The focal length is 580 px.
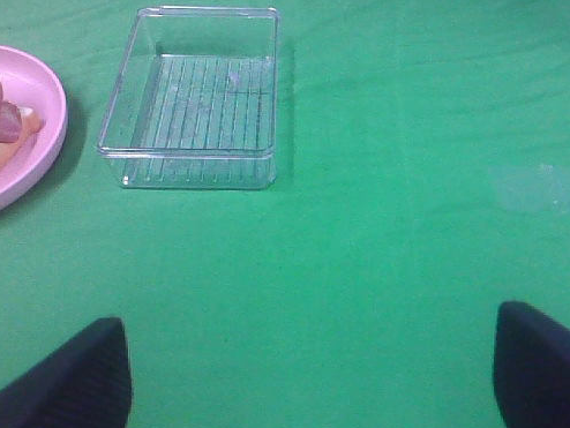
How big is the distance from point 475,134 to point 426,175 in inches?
2.79

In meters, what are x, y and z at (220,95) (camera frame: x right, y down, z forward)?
(-0.059, -0.110, 0.533)

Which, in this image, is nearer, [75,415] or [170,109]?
[75,415]

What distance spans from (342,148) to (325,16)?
196 millimetres

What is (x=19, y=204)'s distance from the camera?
45.2 centimetres

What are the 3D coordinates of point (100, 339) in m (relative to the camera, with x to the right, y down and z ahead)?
(-0.032, 0.022, 0.104)

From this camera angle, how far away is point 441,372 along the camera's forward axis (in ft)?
1.203

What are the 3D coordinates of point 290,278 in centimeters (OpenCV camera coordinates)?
(0.4, 4.6, 41.0)

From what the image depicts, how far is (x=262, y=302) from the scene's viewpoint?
1.307 feet

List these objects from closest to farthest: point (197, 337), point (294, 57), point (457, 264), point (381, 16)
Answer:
point (197, 337), point (457, 264), point (294, 57), point (381, 16)

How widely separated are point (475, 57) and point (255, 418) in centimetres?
41.0

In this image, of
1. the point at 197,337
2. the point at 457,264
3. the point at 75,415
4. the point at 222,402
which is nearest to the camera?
the point at 75,415

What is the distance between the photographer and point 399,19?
60.8 centimetres

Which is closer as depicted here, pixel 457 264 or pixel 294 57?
pixel 457 264

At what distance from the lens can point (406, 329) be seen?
38.5 cm

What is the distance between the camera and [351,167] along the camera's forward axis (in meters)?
0.476

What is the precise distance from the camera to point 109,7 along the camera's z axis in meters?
0.618

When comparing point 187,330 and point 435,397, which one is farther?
point 187,330

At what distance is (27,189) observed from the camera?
0.450m

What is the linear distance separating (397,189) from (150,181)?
19.8cm

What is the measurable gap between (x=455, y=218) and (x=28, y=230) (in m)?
0.322

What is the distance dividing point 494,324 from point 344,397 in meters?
0.115

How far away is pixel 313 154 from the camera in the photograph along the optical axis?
48.6 centimetres
